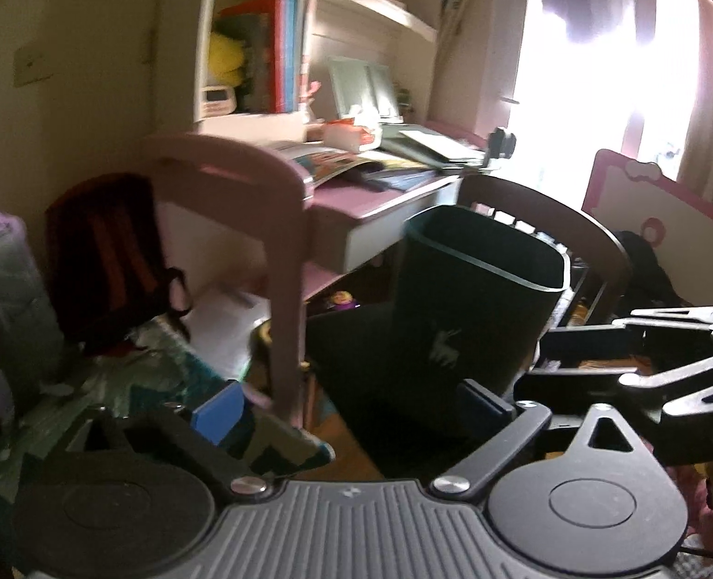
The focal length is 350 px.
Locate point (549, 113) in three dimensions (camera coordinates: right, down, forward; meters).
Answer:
(0.893, -0.817, 1.277)

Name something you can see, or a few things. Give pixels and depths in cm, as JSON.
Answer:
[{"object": "pink desk", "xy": [354, 210], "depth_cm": 45.9}, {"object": "dark wooden chair", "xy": [585, 232], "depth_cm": 54.4}, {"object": "trash bin", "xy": [481, 311], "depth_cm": 37.3}]

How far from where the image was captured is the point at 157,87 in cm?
57.0

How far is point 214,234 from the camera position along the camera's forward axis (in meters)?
0.909

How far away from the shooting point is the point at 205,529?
0.145 ft

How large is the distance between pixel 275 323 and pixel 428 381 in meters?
0.271

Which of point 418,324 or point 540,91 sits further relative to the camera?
point 540,91

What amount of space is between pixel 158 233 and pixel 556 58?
1.720m

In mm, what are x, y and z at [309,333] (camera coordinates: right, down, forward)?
(-93, 87, 680)

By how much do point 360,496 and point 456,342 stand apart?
1.218ft

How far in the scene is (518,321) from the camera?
0.357 m

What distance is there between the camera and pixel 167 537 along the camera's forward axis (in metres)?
0.040

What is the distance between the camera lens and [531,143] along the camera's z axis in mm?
1380

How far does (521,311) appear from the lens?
35.0 centimetres

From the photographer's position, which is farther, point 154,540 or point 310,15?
point 310,15

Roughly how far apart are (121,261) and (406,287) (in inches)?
22.92

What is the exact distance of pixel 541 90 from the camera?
4.080 feet

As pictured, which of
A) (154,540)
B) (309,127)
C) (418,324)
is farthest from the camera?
(309,127)
